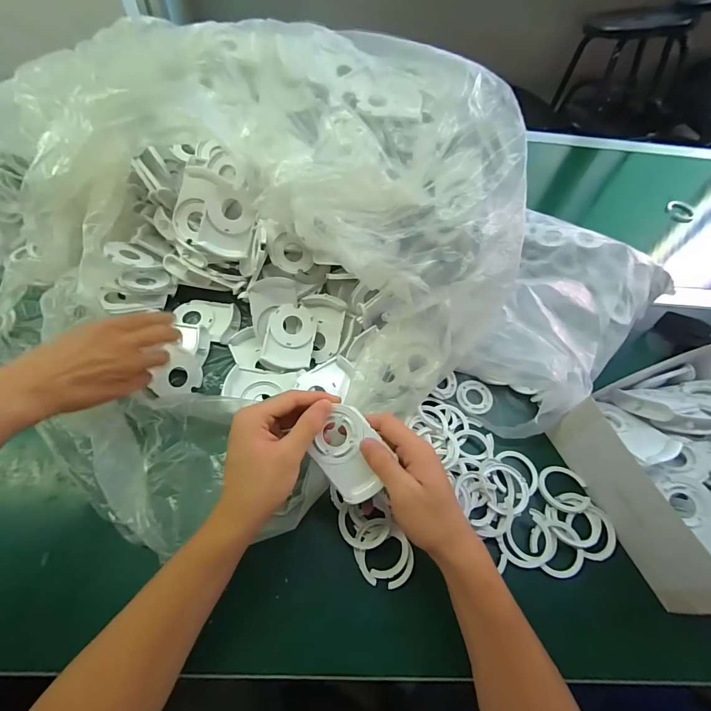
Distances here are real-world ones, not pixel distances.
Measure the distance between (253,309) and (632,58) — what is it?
189.5 cm

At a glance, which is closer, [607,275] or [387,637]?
[387,637]

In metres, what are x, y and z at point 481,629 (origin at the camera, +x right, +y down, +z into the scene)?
(0.097, 0.210, 0.290)

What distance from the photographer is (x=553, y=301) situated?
0.450 meters

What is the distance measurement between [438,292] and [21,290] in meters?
0.505

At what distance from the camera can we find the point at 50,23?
4.879 feet

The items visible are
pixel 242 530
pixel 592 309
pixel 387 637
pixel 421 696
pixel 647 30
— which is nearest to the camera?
pixel 242 530

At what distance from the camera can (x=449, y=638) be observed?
0.323 metres

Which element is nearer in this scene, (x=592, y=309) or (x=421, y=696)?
(x=592, y=309)

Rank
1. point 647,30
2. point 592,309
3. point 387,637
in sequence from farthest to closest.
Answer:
point 647,30 > point 592,309 > point 387,637

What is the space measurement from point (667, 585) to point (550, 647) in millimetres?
131

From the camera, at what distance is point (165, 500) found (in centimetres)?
34.6

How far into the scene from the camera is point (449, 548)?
29.2 cm

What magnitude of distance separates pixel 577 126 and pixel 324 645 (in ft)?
6.341

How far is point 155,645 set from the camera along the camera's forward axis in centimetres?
26.5

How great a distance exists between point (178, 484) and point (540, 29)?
2508mm

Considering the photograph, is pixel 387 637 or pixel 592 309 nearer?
pixel 387 637

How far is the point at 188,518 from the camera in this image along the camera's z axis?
344 millimetres

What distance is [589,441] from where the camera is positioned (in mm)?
389

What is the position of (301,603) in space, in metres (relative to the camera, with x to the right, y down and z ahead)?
(-0.049, 0.225, 0.343)

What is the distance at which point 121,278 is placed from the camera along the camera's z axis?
1.532 ft

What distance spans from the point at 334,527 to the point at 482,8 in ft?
8.175

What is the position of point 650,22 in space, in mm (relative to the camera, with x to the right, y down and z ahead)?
(953, -1074, 1217)
